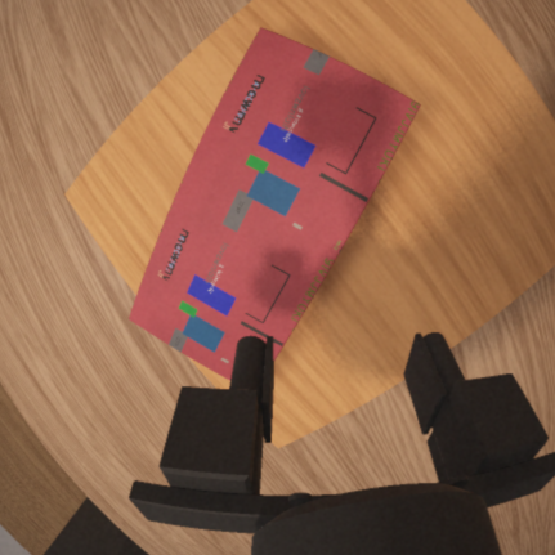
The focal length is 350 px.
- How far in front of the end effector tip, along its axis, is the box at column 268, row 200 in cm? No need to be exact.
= 11
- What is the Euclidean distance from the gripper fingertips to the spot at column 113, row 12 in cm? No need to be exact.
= 30
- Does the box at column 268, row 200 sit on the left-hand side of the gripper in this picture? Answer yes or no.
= Yes
